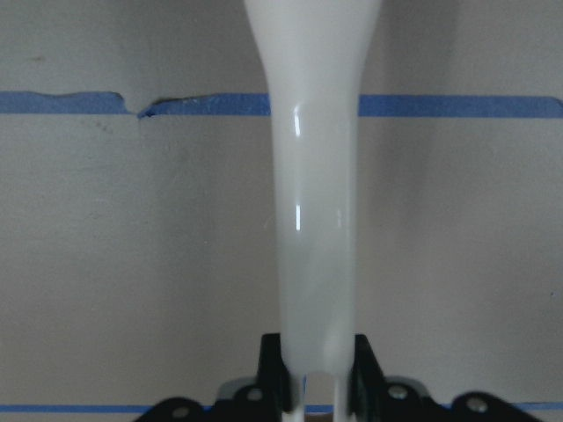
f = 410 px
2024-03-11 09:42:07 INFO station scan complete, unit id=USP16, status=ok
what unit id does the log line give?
USP16
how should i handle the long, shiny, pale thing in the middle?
hold it gently, it may be slippery
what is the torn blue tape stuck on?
the flat grey surface
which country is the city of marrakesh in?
marrakesh is in morocco.
How far away from the viewer does point (x=522, y=174) sit? Use centimetres.
19.7
Could you estimate how far the spot seen at (x=312, y=220) is from the camera? Use centimetres.
12.1
Answer this for the image: point (x=240, y=13) closer to the camera than point (x=477, y=203)? Write 1 for yes and 0 for no.
1
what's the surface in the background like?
it's a plain, dull greyish surface with strips of tape stuck across it.
